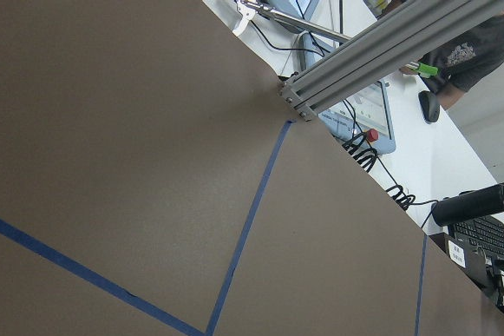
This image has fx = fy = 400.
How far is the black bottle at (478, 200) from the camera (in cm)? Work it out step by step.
True size: about 6.6 cm
Edge pixels: (476, 190), (483, 215)
Apparent size = sqrt((483 - 476)^2 + (215 - 190)^2) = 26 px
Depth = focal length * true size / apparent size = 400 * 6.6 / 26 = 101.5 cm
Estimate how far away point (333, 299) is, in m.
0.578
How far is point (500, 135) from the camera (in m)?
2.309
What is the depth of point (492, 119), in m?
2.404
